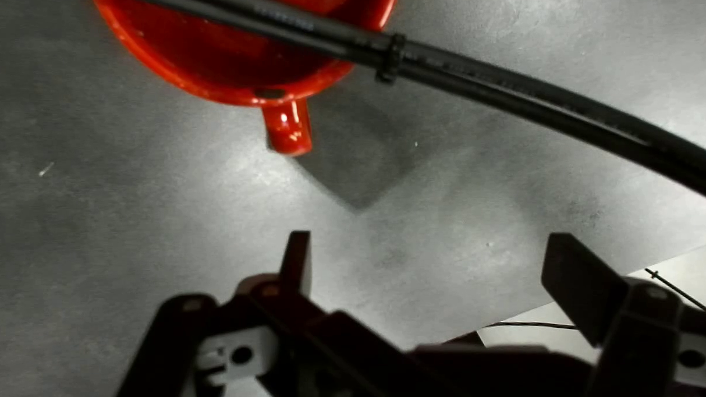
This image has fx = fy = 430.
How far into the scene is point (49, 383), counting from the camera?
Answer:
Looks like 255 mm.
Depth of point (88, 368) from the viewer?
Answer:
254 mm from the camera.
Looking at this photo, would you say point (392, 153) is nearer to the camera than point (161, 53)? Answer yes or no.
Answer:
no
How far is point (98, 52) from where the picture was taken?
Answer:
Roughly 198 mm from the viewpoint.
